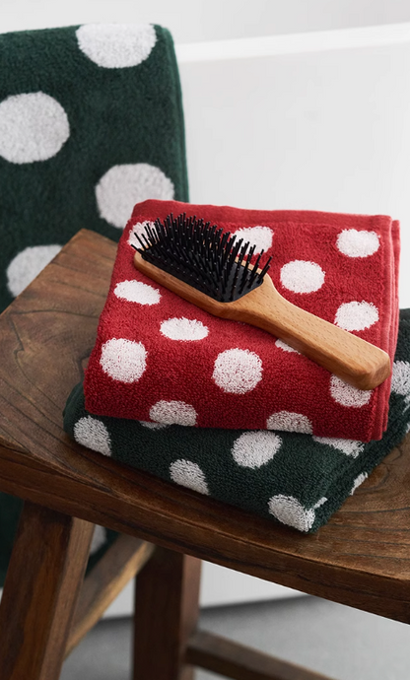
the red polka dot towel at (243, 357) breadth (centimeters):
27.3
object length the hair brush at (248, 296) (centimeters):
24.7
